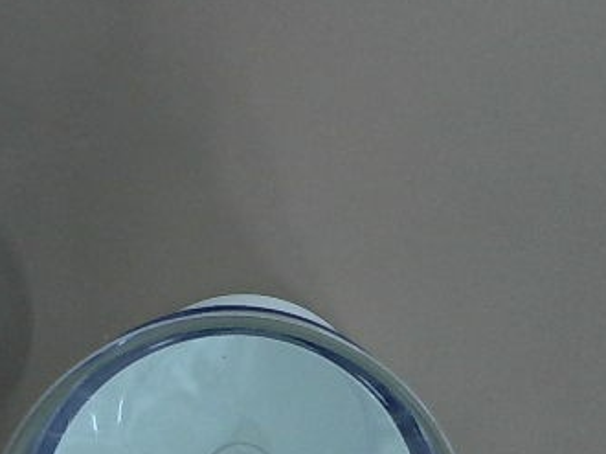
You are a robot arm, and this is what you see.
- how far away is the spot at (346, 261) from the camera in this shot
[centimetres] A rough figure will do. Format: JSON
- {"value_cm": 31}
- How far away from the viewer does the spot at (92, 304) sit (centimetres)? A rough figure will do. Format: JSON
- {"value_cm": 31}
- Give the depth of the spot at (476, 158) relative to the camera. [centimetres] A rough figure will do. Format: JSON
- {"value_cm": 31}
- depth from camera for the spot at (423, 276)
[centimetres] A rough figure will do. Format: JSON
- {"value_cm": 31}
- how far away is the spot at (498, 52) from the camera in this shot
[centimetres] A rough figure will do. Format: JSON
- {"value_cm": 31}
- Measure the spot at (432, 289) to the spot at (476, 158), straight line. [centimetres] A rough figure will do. Format: JSON
- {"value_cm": 5}
